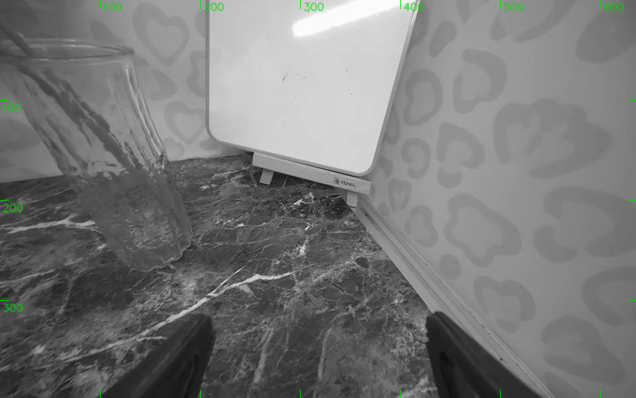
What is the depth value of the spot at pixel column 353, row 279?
I'd estimate 267 millimetres.

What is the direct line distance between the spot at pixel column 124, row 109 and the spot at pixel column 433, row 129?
About 348 millimetres.

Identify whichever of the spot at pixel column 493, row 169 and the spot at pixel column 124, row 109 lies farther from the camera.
The spot at pixel column 493, row 169, it's more distant.

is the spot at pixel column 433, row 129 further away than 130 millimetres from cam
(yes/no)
Yes

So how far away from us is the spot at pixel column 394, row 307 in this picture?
The camera is 245 millimetres from the spot at pixel column 394, row 307.

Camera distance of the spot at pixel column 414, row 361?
Roughly 207 millimetres.

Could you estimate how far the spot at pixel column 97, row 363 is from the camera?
Depth: 184 millimetres.

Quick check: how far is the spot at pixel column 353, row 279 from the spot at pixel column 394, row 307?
Straight line: 52 millimetres.

